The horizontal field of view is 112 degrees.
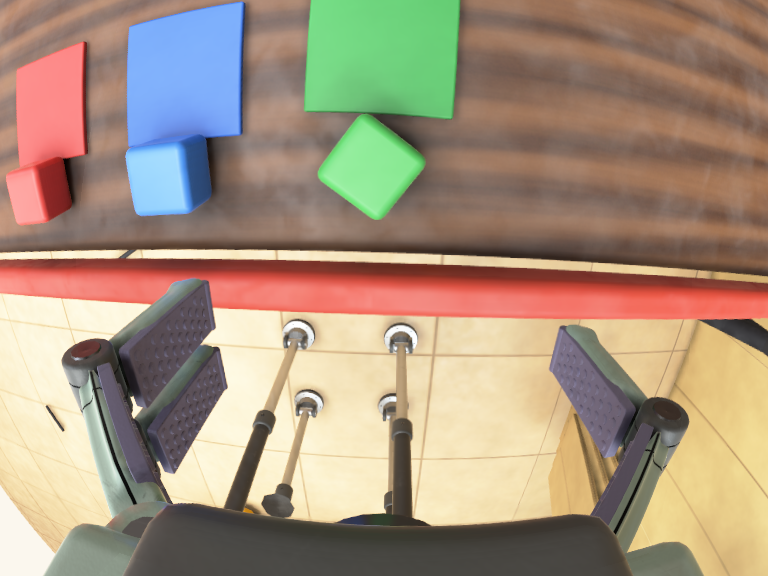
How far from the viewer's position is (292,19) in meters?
0.220

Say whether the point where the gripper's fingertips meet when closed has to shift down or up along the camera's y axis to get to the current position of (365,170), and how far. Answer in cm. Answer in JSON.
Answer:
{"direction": "up", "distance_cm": 8.8}

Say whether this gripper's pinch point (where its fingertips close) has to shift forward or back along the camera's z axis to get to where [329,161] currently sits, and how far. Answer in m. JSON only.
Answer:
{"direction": "forward", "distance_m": 0.090}

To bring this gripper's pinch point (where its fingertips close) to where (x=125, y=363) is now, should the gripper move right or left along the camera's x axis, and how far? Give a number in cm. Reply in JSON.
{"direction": "left", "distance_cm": 6.4}

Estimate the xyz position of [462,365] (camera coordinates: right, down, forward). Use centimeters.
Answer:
(23.9, 23.6, 116.3)

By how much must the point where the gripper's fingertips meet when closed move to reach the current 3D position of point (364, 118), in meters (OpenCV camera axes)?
(-0.012, -0.117, 0.080)

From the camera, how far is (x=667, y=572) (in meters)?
0.029

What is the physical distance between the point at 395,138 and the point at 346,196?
45mm

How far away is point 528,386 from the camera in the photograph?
46.96 inches

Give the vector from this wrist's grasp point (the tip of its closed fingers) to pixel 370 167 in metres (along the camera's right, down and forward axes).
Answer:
(-0.009, -0.090, 0.090)

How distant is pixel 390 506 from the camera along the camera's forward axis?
82.8 cm

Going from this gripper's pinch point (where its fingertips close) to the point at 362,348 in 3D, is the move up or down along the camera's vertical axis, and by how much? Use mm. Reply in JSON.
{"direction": "down", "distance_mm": 159}

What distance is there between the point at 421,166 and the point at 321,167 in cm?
5.9

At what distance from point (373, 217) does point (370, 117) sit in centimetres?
6.0

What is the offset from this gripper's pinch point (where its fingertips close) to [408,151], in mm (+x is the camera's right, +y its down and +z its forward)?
(14, -99, 87)

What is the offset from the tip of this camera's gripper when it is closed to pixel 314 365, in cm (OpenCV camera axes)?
(-21.4, 21.8, 104.2)

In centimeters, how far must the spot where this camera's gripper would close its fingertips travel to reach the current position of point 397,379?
81.4

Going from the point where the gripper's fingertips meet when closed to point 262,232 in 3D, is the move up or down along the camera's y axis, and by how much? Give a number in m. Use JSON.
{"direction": "up", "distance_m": 0.060}

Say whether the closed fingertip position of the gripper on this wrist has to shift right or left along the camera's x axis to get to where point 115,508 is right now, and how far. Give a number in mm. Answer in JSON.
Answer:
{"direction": "left", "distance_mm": 43}

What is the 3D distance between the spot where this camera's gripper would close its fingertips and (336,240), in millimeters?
162
